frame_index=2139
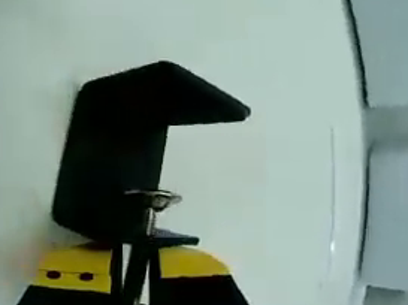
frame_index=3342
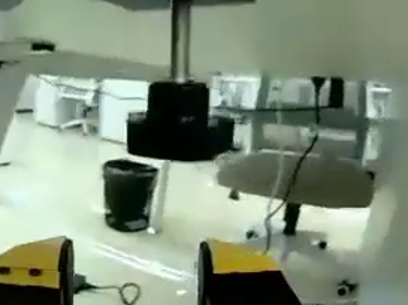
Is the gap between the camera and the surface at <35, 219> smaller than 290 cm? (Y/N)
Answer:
Y
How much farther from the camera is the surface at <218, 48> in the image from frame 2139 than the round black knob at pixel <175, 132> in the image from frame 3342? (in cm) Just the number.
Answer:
10.0
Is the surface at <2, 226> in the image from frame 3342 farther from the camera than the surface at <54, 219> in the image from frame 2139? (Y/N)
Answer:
Y
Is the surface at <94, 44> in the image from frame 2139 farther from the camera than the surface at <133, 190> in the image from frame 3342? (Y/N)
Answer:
N
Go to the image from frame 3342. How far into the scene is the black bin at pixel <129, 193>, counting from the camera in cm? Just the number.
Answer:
140.6
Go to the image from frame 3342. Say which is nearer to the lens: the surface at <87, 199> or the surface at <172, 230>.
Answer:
surface at <172, 230>
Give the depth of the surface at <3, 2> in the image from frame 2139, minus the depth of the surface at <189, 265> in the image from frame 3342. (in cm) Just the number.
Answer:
-112.5
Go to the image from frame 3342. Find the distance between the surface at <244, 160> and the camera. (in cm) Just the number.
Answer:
105.1
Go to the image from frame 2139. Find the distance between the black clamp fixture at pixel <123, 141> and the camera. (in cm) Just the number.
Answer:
12.6
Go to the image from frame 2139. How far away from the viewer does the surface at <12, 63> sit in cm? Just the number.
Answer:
9.5
